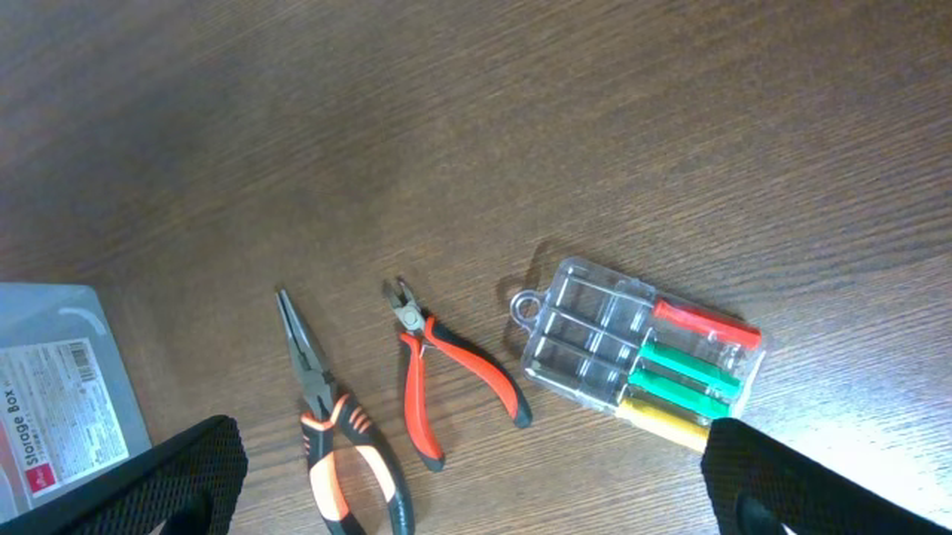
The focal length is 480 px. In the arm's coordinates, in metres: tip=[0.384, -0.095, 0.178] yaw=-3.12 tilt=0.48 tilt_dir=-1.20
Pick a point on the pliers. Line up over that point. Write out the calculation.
Pliers: pixel (335, 410)
Going straight down, the gripper lands at: (529, 333)
Error right in the image ≈ -0.114 m
Error up in the image ≈ -0.048 m
Image right, in the arm's axes = (cos(yaw), sin(yaw)) = (cos(-3.12), sin(-3.12)) = (-1.000, -0.022)
Image up, in the arm's axes = (-sin(yaw), cos(yaw)) = (0.022, -1.000)
Move = error right * image right + error up * image up = -0.114 * (-1.000, -0.022) + (-0.048) * (0.022, -1.000) = (0.113, 0.051) m
New position = tip + move = (0.384, -0.095) + (0.113, 0.051) = (0.497, -0.044) m
Distance to move = sqrt(0.113^2 + 0.051^2) = 0.124 m
Lined up to begin with (within 0.02 m)? 0.124 >= 0.02, so no
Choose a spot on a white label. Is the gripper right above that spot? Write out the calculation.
White label: pixel (61, 424)
Going straight down, the gripper lands at: (529, 333)
Error right in the image ≈ -0.256 m
Error up in the image ≈ -0.051 m
Image right, in the arm's axes = (cos(yaw), sin(yaw)) = (cos(-3.12), sin(-3.12)) = (-1.000, -0.022)
Image up, in the arm's axes = (-sin(yaw), cos(yaw)) = (0.022, -1.000)
Move = error right * image right + error up * image up = -0.256 * (-1.000, -0.022) + (-0.051) * (0.022, -1.000) = (0.255, 0.057) m
New position = tip + move = (0.384, -0.095) + (0.255, 0.057) = (0.639, -0.038) m
Distance to move = sqrt(0.255^2 + 0.057^2) = 0.261 m
Lined up (within 0.02 m)? 0.261 >= 0.02, so no
